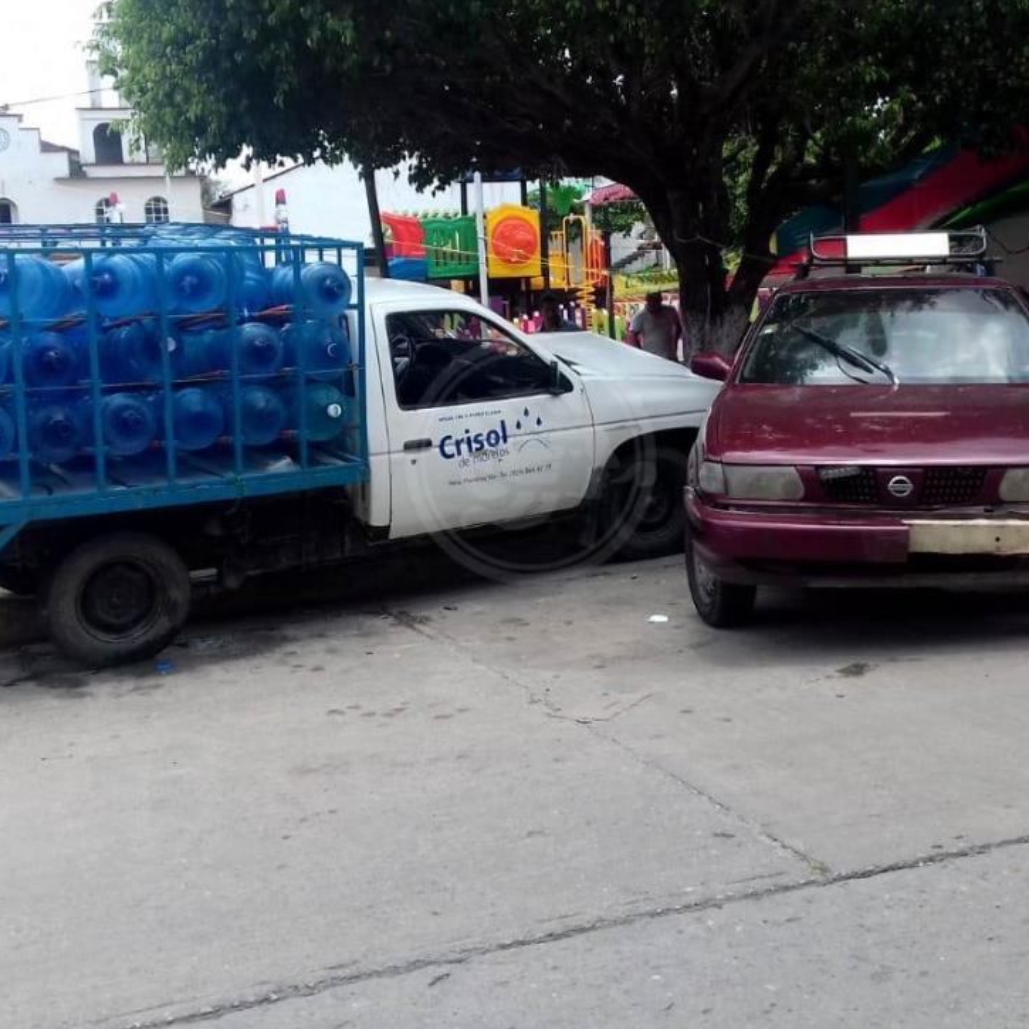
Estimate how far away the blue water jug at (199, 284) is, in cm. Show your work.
Edge pixels: (196, 252), (196, 314)
Actual size ≈ 28.6 cm
Apparent size = 314 - 252 = 62 px
Focal length ≈ 1470 px
Depth = focal length · actual size / apparent size = 1470 · 28.6 / 62 = 678.1 cm
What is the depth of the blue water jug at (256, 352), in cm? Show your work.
Edge pixels: (259, 322), (259, 376)
Actual size ≈ 25.8 cm
Apparent size = 376 - 322 = 54 px
Depth = focal length · actual size / apparent size = 1470 · 25.8 / 54 = 702.3 cm
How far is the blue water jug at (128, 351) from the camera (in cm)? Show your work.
Edge pixels: (137, 320), (137, 383)
Actual size ≈ 29.1 cm
Apparent size = 383 - 320 = 63 px
Depth = focal length · actual size / apparent size = 1470 · 29.1 / 63 = 679.0 cm
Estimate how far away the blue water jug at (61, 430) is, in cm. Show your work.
Edge pixels: (57, 397), (57, 464)
Actual size ≈ 30.1 cm
Apparent size = 464 - 397 = 67 px
Depth = focal length · actual size / apparent size = 1470 · 30.1 / 67 = 660.4 cm
